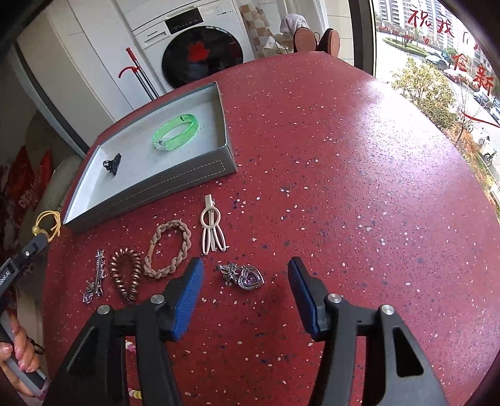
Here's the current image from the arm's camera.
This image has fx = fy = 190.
the silver hair clip at (x=247, y=276) aperture needed (centimetres) = 1.6
